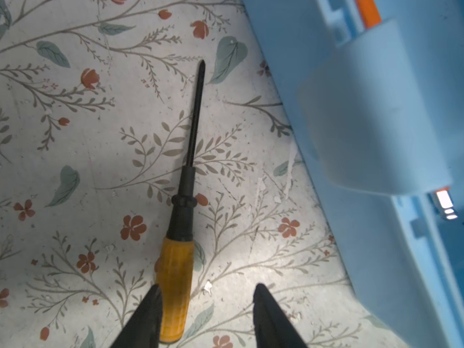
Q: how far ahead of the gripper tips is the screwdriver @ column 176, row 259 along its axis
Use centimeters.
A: 2.8
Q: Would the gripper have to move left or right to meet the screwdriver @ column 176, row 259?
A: left
